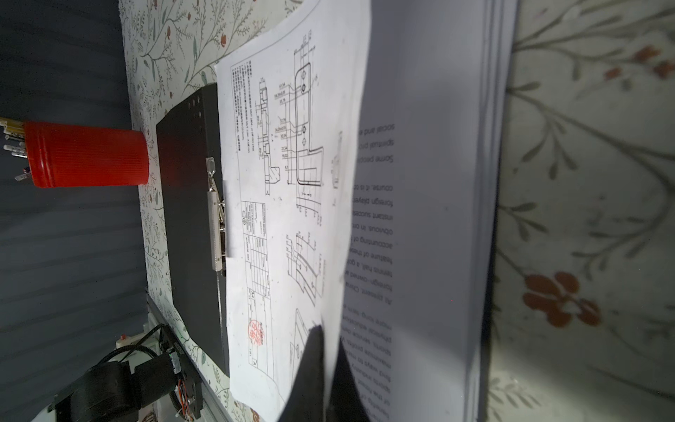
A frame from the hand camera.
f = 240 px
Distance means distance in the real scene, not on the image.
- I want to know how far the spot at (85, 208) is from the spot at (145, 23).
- Approximately 16.6 inches
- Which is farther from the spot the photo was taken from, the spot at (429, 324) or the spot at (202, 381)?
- The spot at (202, 381)
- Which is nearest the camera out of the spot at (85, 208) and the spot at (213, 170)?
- The spot at (213, 170)
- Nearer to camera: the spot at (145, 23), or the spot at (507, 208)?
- The spot at (507, 208)
